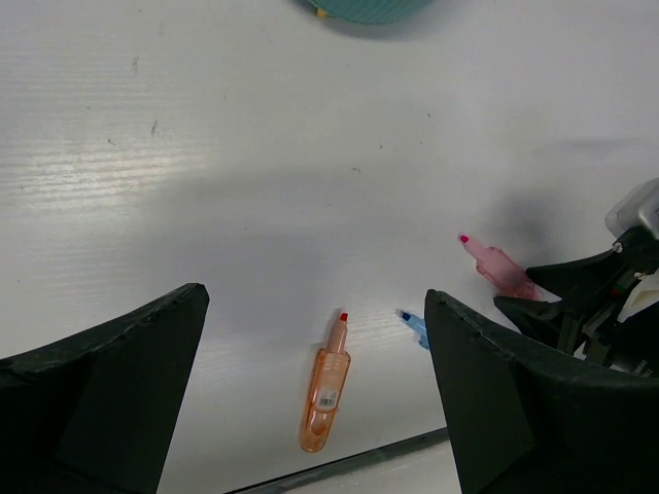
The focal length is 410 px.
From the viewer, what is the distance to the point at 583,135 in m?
0.385

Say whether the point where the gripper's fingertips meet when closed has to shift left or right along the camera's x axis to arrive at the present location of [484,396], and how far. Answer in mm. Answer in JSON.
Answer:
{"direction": "right", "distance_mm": 41}

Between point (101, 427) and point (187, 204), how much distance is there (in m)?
0.204

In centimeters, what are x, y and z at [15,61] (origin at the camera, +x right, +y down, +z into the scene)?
(-17.8, -10.8, 22.7)

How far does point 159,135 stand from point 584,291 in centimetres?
30.8

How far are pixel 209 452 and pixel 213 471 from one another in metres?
0.017

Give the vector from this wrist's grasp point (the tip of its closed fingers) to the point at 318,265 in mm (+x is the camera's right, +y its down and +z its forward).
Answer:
(-2, -6, 159)

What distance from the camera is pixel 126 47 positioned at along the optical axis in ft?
0.804

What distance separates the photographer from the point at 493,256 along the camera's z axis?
0.358 metres

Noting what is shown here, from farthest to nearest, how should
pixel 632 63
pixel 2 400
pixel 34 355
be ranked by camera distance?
pixel 632 63
pixel 34 355
pixel 2 400

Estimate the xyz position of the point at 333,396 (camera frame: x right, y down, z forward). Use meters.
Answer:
(0.003, 0.114, 0.315)

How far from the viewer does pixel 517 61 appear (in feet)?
1.139

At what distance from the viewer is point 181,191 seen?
26.8 cm

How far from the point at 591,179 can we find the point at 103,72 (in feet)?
1.403

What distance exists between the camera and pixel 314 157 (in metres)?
0.296

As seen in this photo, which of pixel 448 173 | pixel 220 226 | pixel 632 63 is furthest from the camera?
pixel 632 63

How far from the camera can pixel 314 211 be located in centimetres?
30.2

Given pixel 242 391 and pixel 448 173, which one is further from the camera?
pixel 448 173

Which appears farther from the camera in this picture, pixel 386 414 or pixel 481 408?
pixel 386 414

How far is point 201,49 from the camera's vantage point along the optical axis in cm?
26.0

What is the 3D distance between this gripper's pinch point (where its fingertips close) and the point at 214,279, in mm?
153

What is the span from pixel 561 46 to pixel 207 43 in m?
0.311

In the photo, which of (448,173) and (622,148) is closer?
(448,173)

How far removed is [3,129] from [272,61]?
0.166m

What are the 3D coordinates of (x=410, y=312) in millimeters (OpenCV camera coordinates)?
(68, 52, 343)

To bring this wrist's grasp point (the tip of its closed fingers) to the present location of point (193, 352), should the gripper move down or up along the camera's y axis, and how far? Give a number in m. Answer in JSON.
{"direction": "down", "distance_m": 0.018}

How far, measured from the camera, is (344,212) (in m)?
0.310
